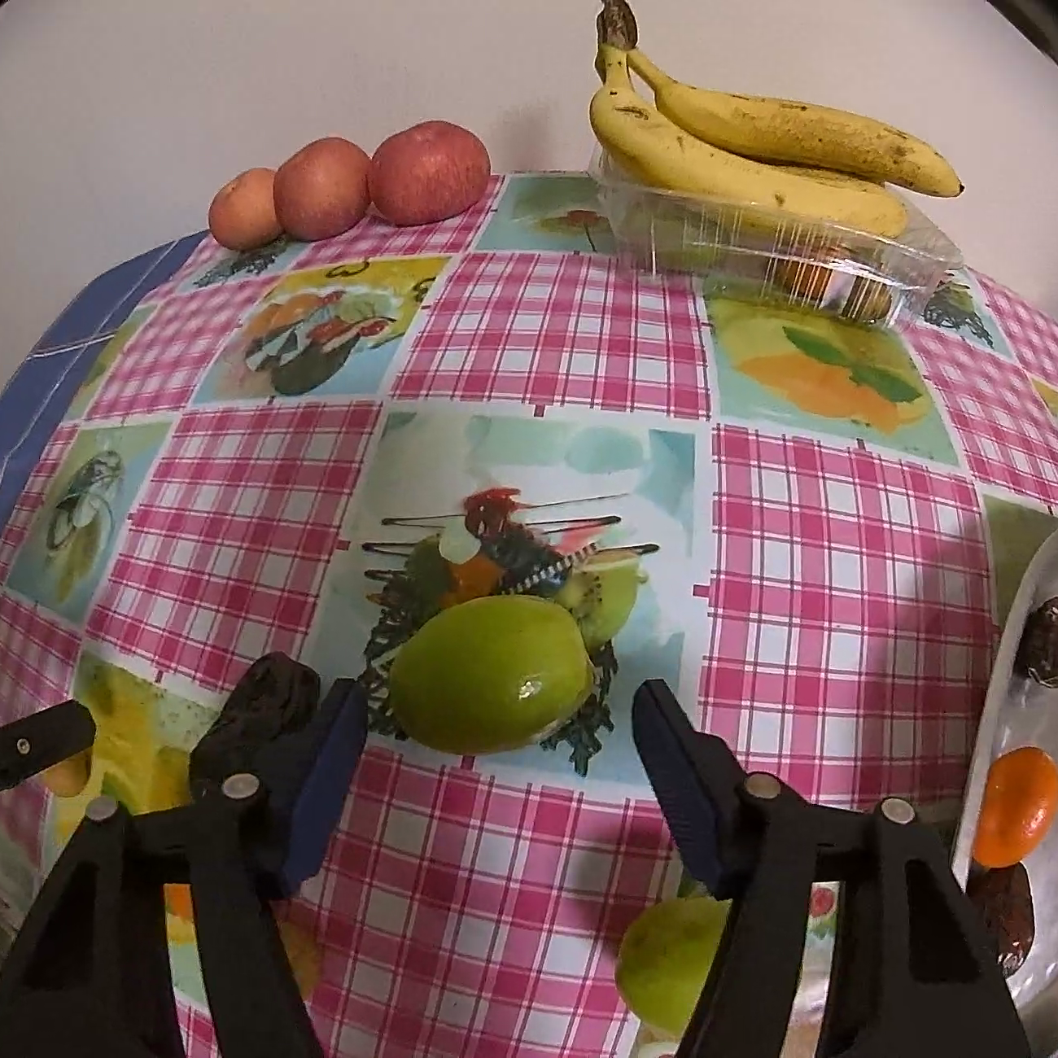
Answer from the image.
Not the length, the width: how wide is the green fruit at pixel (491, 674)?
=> Probably around 4.9 centimeters.
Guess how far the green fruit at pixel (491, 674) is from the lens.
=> About 10.8 centimeters from the camera.
